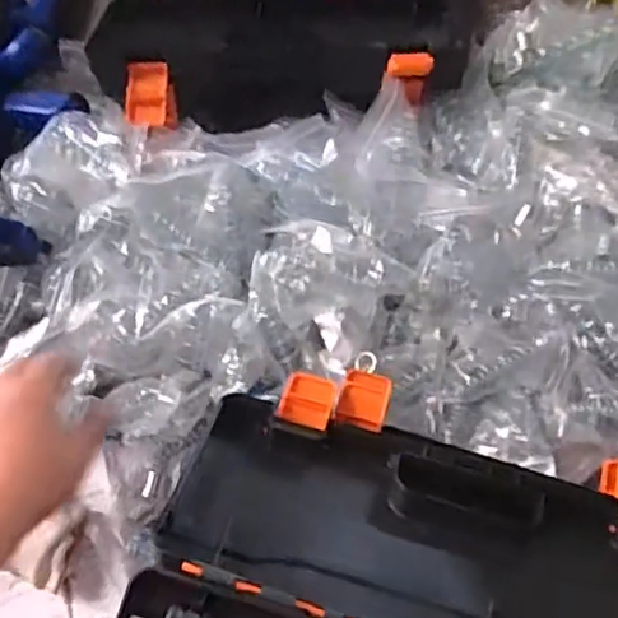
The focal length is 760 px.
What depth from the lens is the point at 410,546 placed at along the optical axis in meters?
0.452

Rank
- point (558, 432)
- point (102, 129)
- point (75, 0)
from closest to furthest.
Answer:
point (558, 432) < point (102, 129) < point (75, 0)

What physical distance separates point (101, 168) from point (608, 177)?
1.396 feet

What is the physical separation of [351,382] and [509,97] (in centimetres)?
30.2

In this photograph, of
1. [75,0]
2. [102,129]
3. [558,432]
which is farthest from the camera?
[75,0]

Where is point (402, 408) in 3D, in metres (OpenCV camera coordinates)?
(0.072, 0.078, 0.601)

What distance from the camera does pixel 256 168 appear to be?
0.614 m

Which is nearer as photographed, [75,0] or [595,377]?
[595,377]

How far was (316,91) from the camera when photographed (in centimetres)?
75.1

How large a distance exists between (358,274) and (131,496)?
24.7cm

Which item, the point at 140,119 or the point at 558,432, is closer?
the point at 558,432

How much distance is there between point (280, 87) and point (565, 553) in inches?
19.48

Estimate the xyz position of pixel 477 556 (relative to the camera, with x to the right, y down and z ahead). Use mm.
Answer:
(98, 144, 451)

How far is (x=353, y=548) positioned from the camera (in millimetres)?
445

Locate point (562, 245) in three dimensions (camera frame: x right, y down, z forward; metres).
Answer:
(0.208, -0.053, 0.637)

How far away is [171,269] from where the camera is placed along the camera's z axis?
62.9 centimetres

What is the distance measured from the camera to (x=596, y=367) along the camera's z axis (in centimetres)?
63.3

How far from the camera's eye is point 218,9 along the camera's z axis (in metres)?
0.755

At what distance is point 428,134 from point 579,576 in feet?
1.338

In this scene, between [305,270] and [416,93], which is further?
[416,93]

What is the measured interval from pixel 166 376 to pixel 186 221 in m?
0.130

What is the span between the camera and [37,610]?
549 millimetres

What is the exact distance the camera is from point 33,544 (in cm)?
54.0
